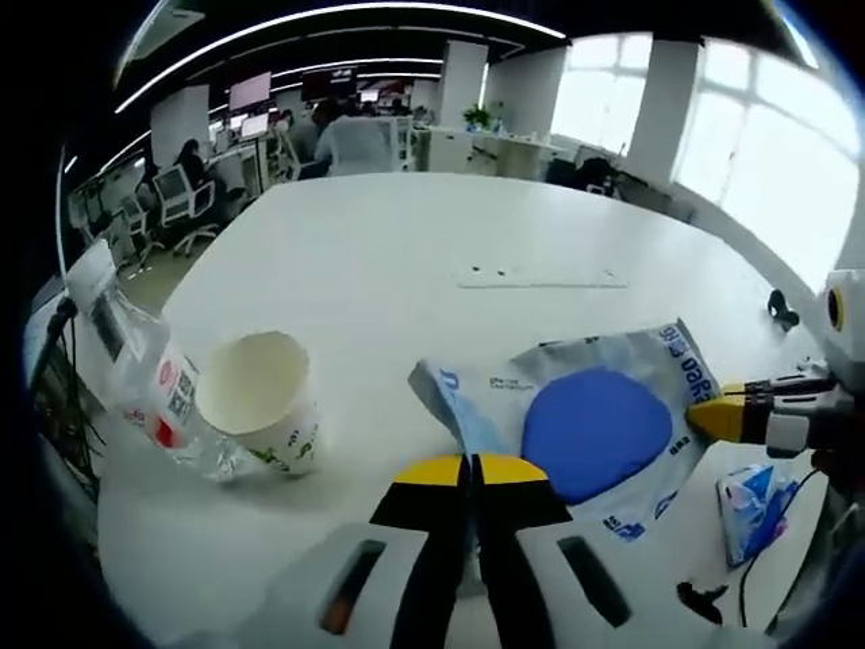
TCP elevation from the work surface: 7.1 centimeters
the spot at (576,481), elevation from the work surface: 6.1 centimeters
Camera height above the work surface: 19.3 centimeters
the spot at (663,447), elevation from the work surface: 6.4 centimeters
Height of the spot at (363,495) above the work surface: 0.0 centimeters
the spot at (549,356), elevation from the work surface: 6.9 centimeters
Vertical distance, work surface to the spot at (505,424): 6.3 centimeters
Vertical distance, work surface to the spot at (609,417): 6.8 centimeters
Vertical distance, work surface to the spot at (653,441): 6.6 centimeters
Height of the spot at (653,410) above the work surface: 6.9 centimeters
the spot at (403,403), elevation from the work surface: 0.0 centimeters
